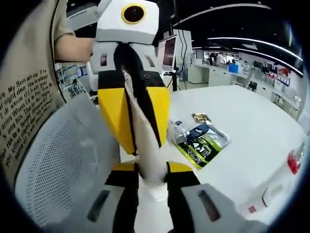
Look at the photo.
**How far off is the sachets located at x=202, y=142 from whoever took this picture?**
Along the camera's viewing axis, the sachets located at x=202, y=142 is 25.1 centimeters out.

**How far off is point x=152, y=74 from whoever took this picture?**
Along the camera's viewing axis, point x=152, y=74 is 10.0 centimeters out.

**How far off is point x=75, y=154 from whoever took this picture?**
Along the camera's viewing axis, point x=75, y=154 is 15.9 centimeters out.

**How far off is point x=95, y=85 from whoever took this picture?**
Along the camera's viewing axis, point x=95, y=85 is 8.3 centimeters out.

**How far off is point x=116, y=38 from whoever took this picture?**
Along the camera's viewing axis, point x=116, y=38 is 9.3 centimeters out.

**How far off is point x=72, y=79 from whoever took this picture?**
Along the camera's viewing axis, point x=72, y=79 is 333.7 centimeters out.

